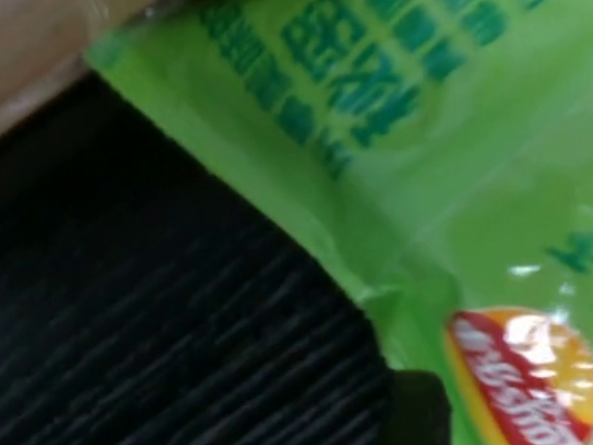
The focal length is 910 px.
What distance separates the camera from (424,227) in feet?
0.524

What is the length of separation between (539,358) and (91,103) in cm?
11.7

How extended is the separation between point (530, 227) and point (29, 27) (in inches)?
4.02

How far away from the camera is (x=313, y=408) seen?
0.670 ft

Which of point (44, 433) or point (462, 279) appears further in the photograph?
point (44, 433)

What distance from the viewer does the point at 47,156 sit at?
214mm

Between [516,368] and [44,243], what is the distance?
11.1cm

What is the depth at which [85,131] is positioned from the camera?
21.3 centimetres

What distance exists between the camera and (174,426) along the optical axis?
0.672 ft

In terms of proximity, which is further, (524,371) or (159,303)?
(159,303)

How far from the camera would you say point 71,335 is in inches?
8.19

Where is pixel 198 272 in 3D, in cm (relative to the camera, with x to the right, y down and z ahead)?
(-2.2, 1.1, 20.9)

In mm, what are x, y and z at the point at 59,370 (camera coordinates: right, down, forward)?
(-52, 33, 207)

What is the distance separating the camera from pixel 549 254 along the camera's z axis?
156 mm

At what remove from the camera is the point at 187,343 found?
207mm

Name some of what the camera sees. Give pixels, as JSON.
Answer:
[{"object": "bag", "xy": [515, 139]}]

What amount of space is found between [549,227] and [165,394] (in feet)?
0.314
